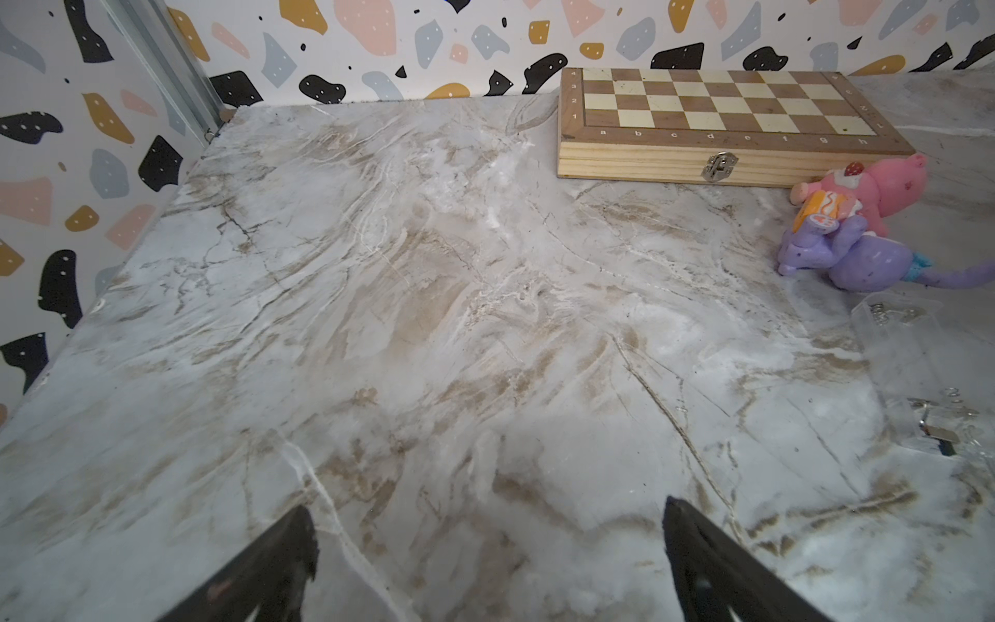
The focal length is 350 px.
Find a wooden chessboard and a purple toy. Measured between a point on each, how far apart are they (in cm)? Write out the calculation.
Wooden chessboard: pixel (644, 122), depth: about 26.7 cm
Purple toy: pixel (868, 262), depth: about 19.1 cm
Gap in the image plane: about 14.4 cm
Depth gap = 26.7 - 19.1 = 7.6 cm
Total distance = sqrt(gap in the image plane^2 + depth gap^2) = sqrt(14.4^2 + 7.6^2) = 16.3 cm
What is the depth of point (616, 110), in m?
0.277
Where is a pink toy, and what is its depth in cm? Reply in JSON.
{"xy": [889, 186], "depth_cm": 22.3}
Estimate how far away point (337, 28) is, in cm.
33.8
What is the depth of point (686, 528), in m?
0.082
